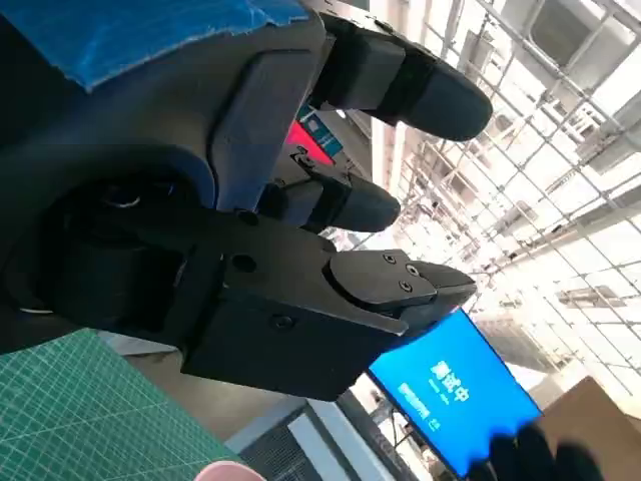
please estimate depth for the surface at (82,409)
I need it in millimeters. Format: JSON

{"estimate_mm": 347}

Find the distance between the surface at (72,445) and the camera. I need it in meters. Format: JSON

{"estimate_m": 0.314}

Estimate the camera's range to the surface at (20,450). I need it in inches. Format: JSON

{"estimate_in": 10.8}

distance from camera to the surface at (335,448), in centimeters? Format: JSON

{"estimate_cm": 99.1}

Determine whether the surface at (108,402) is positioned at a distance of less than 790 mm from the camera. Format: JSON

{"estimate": true}

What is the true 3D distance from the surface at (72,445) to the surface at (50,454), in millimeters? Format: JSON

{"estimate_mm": 22}

